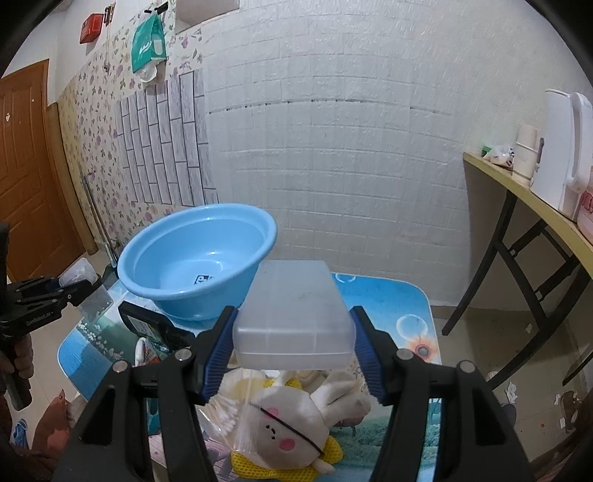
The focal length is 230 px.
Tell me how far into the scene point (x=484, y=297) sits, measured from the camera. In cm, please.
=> 76.1 centimeters.
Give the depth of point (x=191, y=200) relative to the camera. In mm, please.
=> 929 millimeters.
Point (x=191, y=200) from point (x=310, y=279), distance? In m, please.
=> 0.934 meters.
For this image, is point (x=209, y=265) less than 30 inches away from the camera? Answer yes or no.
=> Yes.
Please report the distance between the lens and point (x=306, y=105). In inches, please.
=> 23.4 inches.
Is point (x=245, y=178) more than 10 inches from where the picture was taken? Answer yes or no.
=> Yes.
